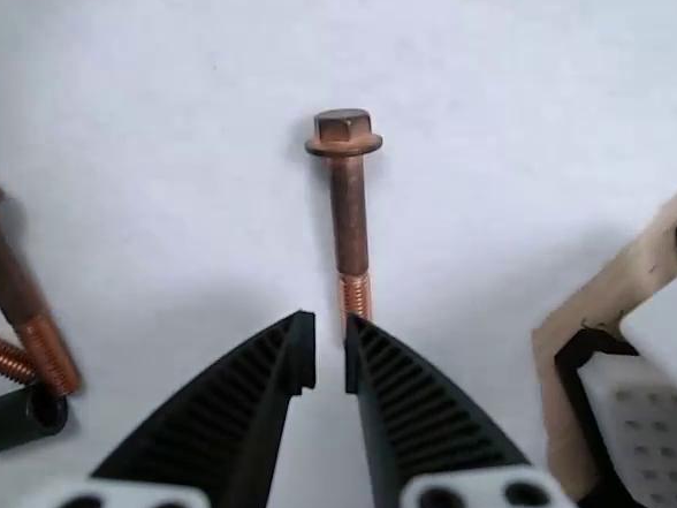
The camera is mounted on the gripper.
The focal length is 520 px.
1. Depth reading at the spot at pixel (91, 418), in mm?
196 millimetres.
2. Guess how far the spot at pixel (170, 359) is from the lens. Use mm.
186 millimetres.
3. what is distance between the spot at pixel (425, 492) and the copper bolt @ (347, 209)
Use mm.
91 millimetres.
